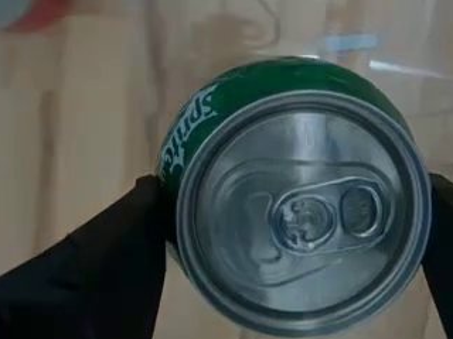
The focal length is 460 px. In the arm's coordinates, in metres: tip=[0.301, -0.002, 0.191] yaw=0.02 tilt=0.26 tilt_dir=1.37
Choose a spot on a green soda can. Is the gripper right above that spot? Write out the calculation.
Green soda can: pixel (302, 218)
Going straight down, the gripper lands at: (280, 201)
Gap right in the picture ≈ 0.003 m
Gap up in the picture ≈ 0.001 m
Picture right, in the arm's axes = (cos(yaw), sin(yaw)) = (cos(0.02), sin(0.02)) = (1.000, 0.020)
Picture up, in the arm's axes = (-sin(yaw), cos(yaw)) = (-0.020, 1.000)
Move = gap right * picture right + gap up * picture up = 0.003 * (1.000, 0.020) + 0.001 * (-0.020, 1.000) = (0.003, 0.001) m
Goal = tip + move = (0.301, -0.002) + (0.003, 0.001) = (0.304, -0.001) m
Length of the move = sqrt(0.003^2 + 0.001^2) = 0.003 m
Lined up (within 0.02 m)? 0.003 < 0.02, so yes
